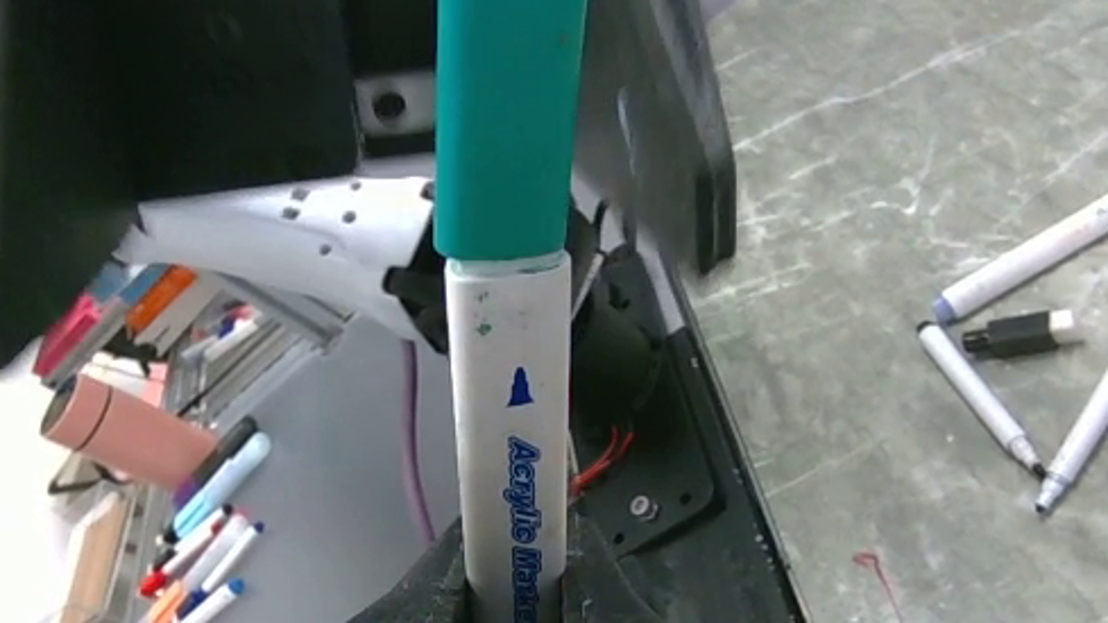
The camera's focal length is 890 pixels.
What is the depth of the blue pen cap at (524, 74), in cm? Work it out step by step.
True span ≈ 1.2 cm
Edges: (435, 73), (578, 75)
Span in the image = √((578 − 435)² + (75 − 73)²) = 143 px
Distance from the camera = focal length × true span / span in the image = 890 × 1.2 / 143 = 7.5 cm
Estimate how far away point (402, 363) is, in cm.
66.1
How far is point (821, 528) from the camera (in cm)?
37.5
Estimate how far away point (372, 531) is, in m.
0.589
